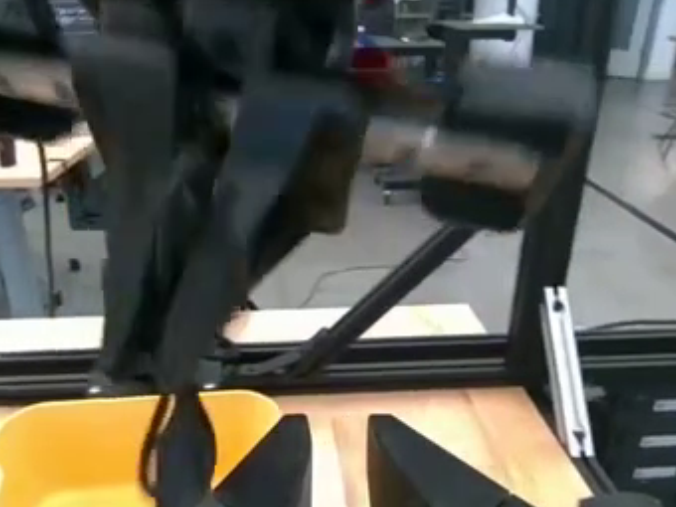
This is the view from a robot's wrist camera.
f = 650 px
forward reach from the jaw tips to the yellow bin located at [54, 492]	33 centimetres
required vertical end effector shift to the yellow bin, wrist frame	down 23 centimetres
the yellow bin lateral position vs fingertips	left 19 centimetres
